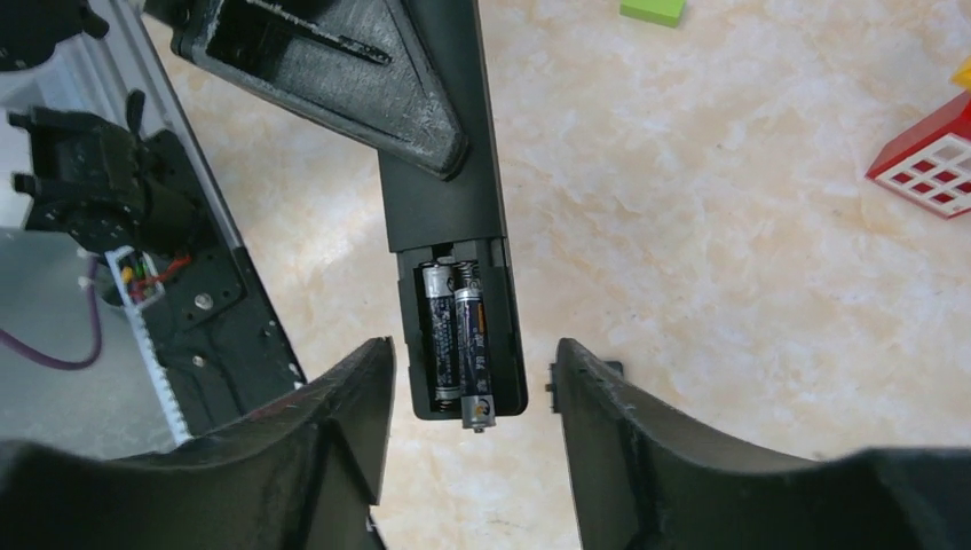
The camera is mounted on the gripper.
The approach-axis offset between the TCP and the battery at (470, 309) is 9 mm.
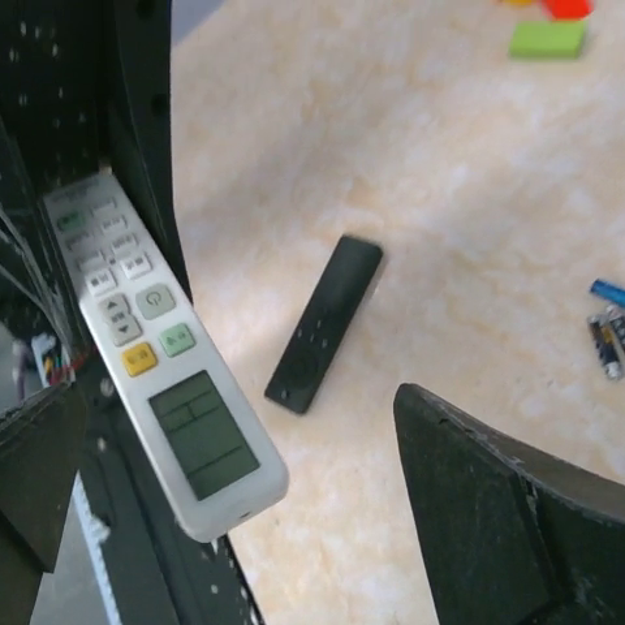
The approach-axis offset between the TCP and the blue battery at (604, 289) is 169 mm.
